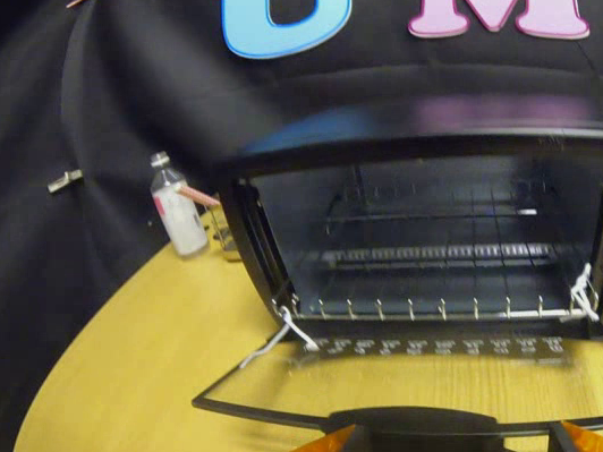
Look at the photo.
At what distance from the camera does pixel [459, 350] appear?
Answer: 257mm
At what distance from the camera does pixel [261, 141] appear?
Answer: 290mm
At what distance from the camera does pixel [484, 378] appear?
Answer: 223mm
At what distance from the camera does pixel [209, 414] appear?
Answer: 282mm
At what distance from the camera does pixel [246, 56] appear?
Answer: 713mm
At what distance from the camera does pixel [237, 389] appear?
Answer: 300mm
